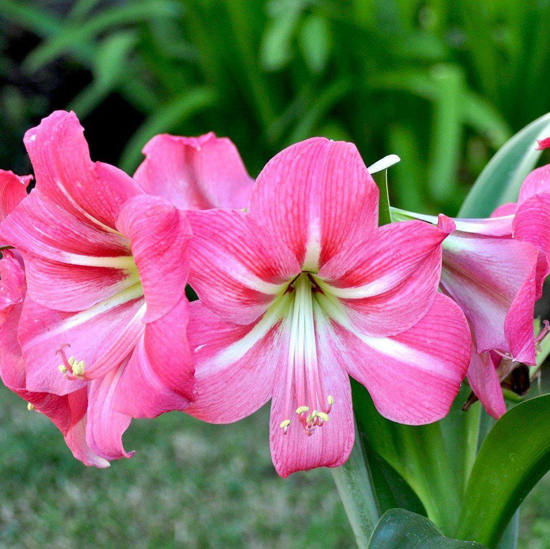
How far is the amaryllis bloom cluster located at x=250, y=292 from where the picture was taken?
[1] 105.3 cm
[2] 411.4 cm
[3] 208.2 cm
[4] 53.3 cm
[4]
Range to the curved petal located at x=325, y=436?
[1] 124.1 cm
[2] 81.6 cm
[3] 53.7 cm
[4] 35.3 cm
[3]
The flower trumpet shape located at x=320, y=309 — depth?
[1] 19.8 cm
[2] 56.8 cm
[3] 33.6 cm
[2]
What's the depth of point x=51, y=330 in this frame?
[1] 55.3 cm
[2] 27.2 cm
[1]
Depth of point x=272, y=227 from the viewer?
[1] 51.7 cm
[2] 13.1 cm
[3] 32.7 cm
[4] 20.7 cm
[1]
